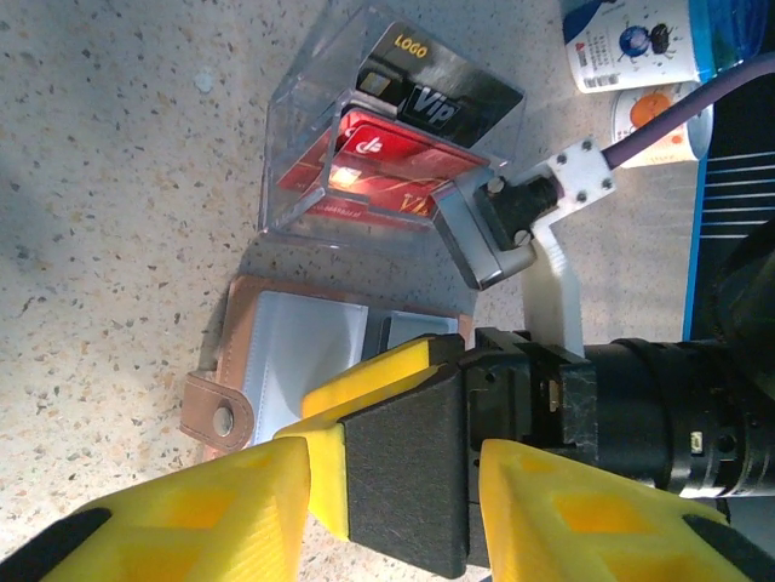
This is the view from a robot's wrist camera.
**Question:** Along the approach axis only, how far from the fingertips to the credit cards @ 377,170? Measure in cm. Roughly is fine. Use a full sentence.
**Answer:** In the pointing direction, the distance still to close between the jaws and the credit cards @ 377,170 is 14 centimeters.

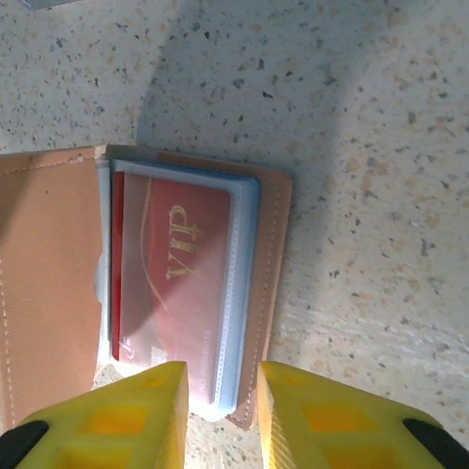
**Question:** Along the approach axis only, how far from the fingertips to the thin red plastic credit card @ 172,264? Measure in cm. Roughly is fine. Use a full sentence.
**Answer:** In the pointing direction, the distance still to close between the jaws and the thin red plastic credit card @ 172,264 is 6 centimeters.

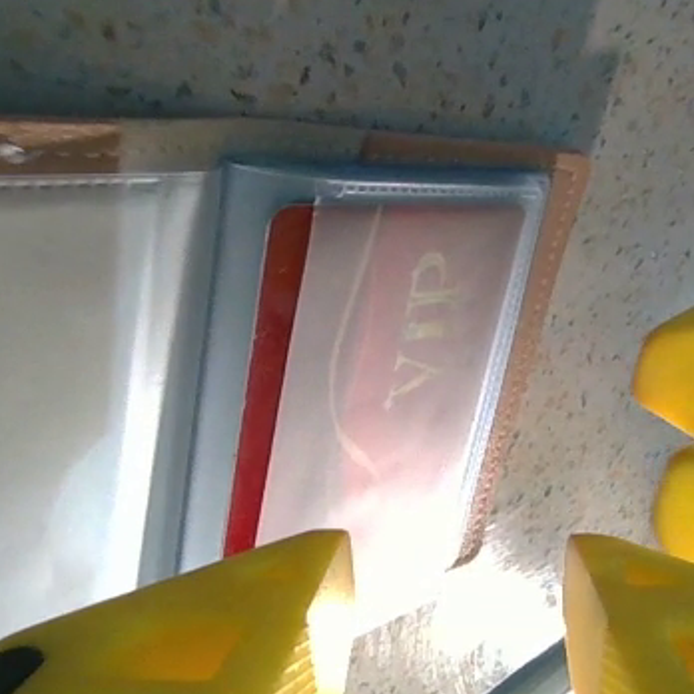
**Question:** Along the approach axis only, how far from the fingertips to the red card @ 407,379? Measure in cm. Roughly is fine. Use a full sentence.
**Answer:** In the pointing direction, the distance still to close between the jaws and the red card @ 407,379 is 5 centimeters.

